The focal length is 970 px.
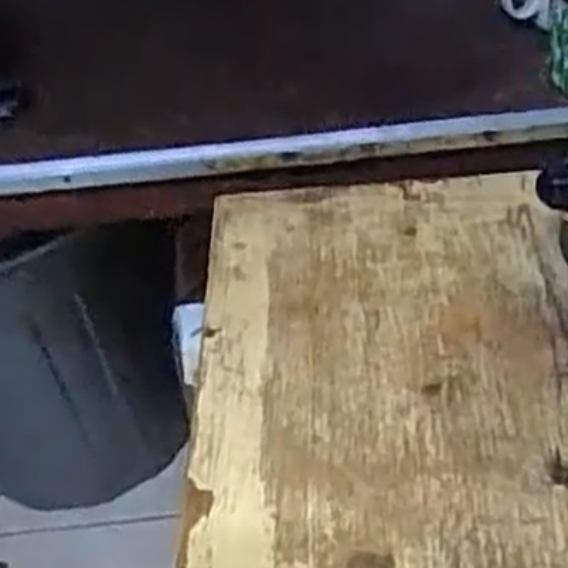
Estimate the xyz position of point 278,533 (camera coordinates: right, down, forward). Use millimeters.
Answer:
(-2, 154, 626)

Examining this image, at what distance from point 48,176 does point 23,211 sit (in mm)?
57

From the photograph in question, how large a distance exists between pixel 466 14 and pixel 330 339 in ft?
1.328

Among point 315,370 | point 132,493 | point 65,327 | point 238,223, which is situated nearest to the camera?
point 315,370

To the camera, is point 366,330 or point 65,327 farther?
point 65,327

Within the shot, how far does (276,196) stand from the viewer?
33.40 inches

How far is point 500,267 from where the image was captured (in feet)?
2.485

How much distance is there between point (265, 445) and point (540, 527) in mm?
188

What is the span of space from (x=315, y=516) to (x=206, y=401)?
0.132 meters

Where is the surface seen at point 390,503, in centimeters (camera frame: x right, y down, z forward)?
(6.8, 13.9, 63.4)

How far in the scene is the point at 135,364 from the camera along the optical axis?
4.798ft

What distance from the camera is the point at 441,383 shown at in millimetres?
691

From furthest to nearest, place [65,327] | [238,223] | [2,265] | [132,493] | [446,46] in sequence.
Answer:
[132,493]
[65,327]
[2,265]
[446,46]
[238,223]

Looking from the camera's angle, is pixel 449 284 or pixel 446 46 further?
pixel 446 46

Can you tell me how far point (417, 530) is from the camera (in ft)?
2.031

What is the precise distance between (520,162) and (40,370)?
0.779m

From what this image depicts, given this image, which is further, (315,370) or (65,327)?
(65,327)

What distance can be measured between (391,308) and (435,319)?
3.5cm

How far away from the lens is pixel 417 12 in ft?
3.234

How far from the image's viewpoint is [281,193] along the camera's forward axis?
848 millimetres

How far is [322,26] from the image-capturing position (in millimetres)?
1058

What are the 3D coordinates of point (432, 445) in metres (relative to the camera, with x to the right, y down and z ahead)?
(0.100, 0.108, 0.661)

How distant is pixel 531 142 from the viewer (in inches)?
32.06
